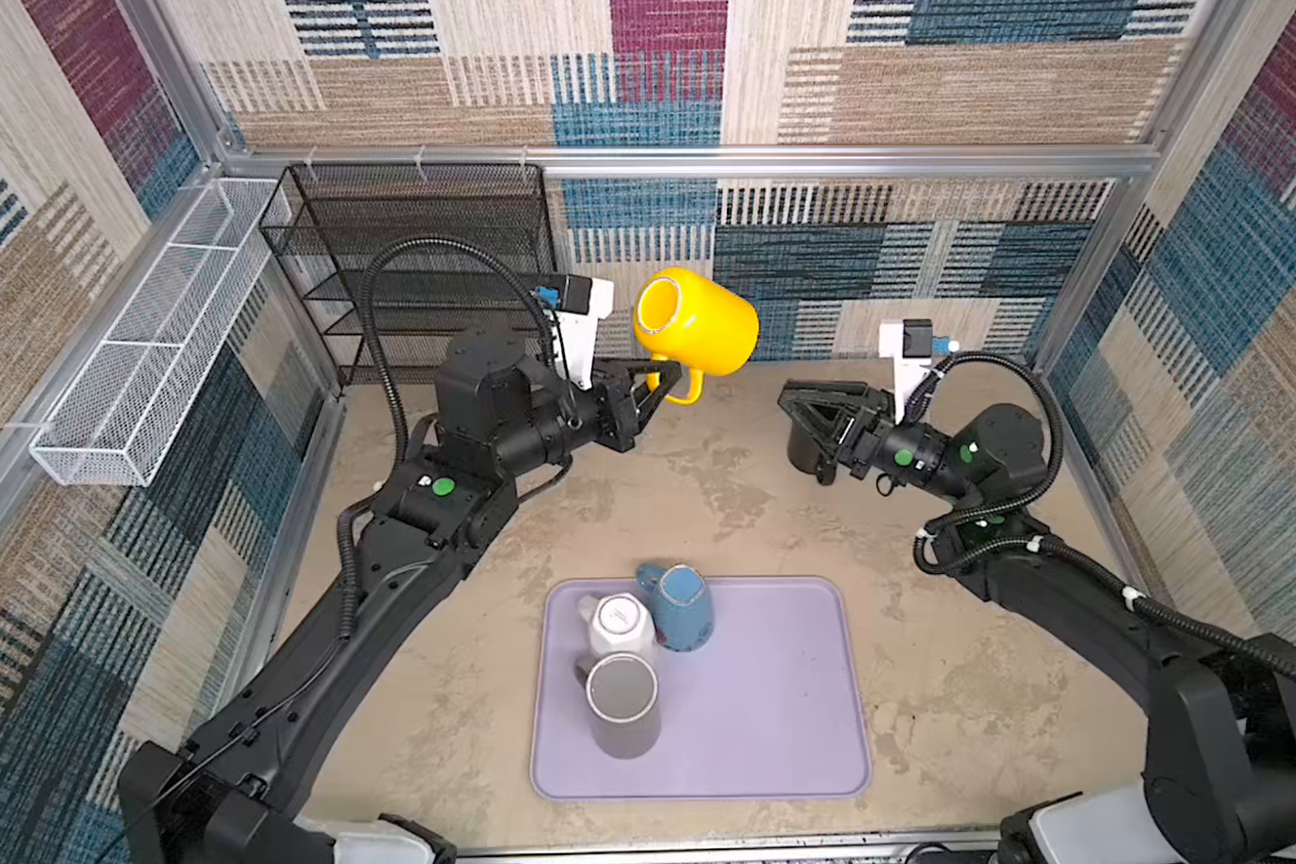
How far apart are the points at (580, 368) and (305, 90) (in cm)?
59.0
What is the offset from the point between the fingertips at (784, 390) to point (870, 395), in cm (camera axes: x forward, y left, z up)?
-2.8, -7.5, -0.6
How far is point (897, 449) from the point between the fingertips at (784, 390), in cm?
11.9
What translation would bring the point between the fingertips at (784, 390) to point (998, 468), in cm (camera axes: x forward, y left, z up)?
-11.3, -15.7, -7.0
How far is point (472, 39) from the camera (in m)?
0.855
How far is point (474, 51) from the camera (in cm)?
86.6
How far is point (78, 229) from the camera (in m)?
0.736
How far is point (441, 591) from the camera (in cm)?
51.6
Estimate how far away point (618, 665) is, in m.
0.798
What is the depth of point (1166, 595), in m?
0.986
